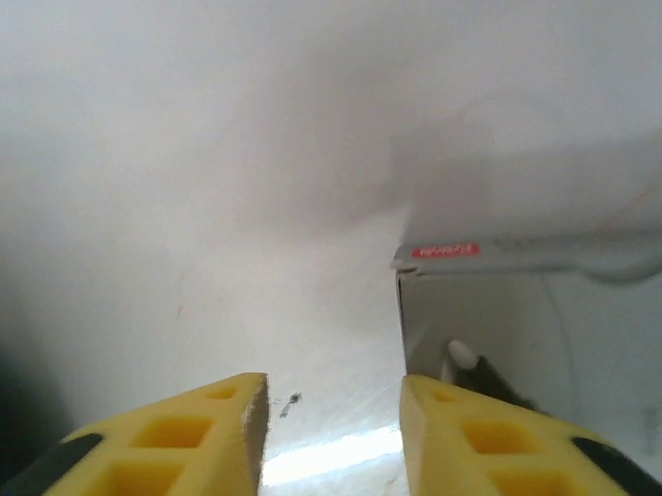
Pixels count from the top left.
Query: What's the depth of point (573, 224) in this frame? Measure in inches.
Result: Its depth is about 4.3 inches.
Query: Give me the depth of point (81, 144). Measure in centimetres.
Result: About 14.3 centimetres.
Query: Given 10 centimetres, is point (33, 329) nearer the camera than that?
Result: Nope.
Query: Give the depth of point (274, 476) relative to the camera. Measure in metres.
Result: Looks like 0.149 metres.
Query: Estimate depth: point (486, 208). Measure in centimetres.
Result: Looks like 11.4 centimetres.
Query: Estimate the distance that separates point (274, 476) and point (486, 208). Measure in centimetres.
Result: It comes to 12.1 centimetres.
